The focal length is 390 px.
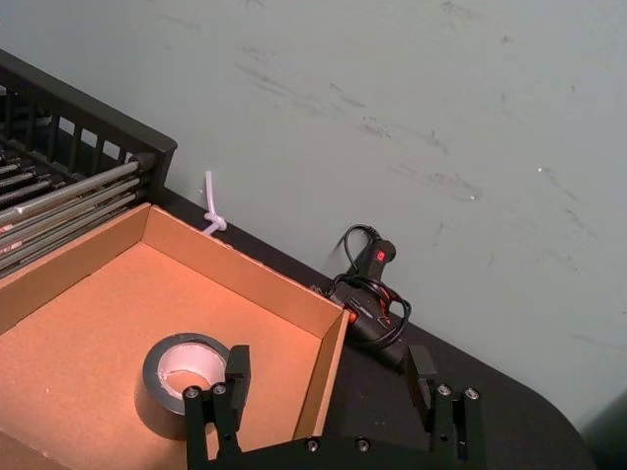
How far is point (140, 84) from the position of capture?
0.415 m

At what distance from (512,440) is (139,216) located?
15.02 inches

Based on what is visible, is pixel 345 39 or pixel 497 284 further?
pixel 497 284

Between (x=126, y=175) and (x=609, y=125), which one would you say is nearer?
(x=126, y=175)

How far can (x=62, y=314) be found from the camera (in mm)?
257

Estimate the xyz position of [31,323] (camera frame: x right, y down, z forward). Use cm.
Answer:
(-17.8, 5.6, 24.3)

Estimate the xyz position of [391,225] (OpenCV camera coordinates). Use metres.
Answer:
(0.081, -0.010, 0.405)

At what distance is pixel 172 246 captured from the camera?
345 millimetres

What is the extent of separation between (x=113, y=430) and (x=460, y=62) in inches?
14.62

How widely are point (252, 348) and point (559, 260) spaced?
0.305 metres

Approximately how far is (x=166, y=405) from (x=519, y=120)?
1.152 ft

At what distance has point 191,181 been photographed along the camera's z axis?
44.2 cm

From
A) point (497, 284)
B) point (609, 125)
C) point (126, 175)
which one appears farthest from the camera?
point (497, 284)

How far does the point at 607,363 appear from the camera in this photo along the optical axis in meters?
0.406

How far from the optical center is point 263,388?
27.7 cm

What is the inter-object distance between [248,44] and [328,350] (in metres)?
0.290

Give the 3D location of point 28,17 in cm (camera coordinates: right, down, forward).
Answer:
(-30.9, -23.6, 42.4)

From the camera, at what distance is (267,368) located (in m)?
0.293

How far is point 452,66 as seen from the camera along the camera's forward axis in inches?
13.31

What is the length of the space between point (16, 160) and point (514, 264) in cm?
48.3

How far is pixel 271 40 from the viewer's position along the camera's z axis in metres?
0.365

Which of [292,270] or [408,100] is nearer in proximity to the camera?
[408,100]

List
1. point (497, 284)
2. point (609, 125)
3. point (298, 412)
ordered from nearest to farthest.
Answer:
point (298, 412), point (609, 125), point (497, 284)
